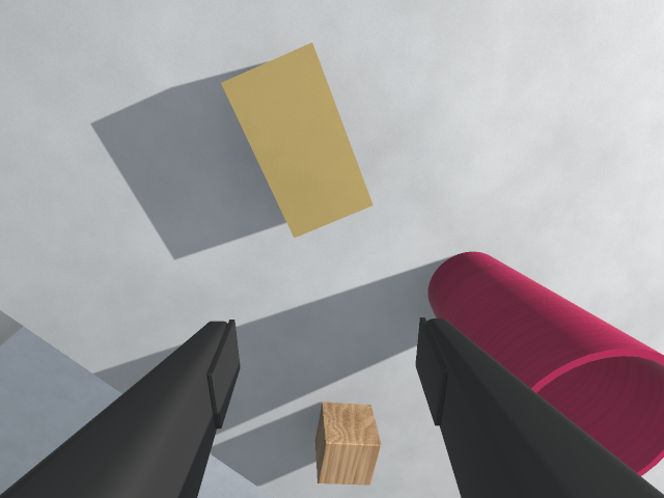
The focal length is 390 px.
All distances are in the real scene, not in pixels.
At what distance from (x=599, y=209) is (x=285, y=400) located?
22.5cm

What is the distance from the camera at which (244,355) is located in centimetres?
24.1

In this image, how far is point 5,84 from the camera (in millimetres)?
178

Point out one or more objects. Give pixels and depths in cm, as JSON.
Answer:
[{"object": "cup", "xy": [555, 347], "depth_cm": 13.1}, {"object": "block", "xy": [299, 140], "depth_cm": 17.0}]

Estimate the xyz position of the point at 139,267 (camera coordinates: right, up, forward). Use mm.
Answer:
(-106, -10, 214)

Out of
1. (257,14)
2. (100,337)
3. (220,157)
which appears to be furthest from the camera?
(100,337)

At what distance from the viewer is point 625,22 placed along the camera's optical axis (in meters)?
0.191

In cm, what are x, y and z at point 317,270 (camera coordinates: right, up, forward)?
(-0.8, -1.2, 22.5)

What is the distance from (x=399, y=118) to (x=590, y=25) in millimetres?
102

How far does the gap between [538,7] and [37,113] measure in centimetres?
24.2

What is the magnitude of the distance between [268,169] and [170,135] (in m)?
0.058

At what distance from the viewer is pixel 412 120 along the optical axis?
199 mm

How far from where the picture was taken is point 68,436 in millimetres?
1229

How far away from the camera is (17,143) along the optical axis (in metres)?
0.187

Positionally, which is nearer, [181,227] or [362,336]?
[181,227]

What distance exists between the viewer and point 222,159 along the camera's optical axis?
0.198 meters

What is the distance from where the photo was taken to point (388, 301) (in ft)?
0.774

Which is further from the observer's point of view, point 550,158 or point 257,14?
point 550,158
